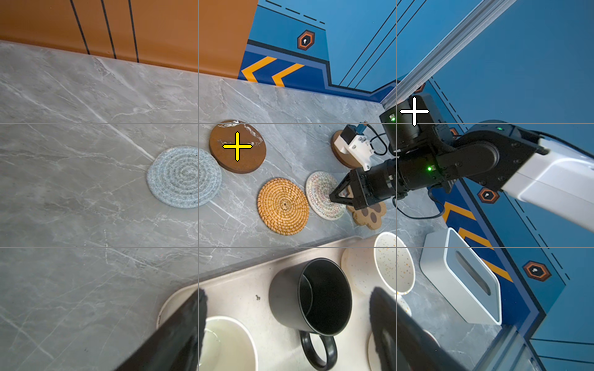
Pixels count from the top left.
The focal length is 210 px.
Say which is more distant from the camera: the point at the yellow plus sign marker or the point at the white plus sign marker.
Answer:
The point at the yellow plus sign marker
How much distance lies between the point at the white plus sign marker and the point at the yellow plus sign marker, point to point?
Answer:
29.8 centimeters
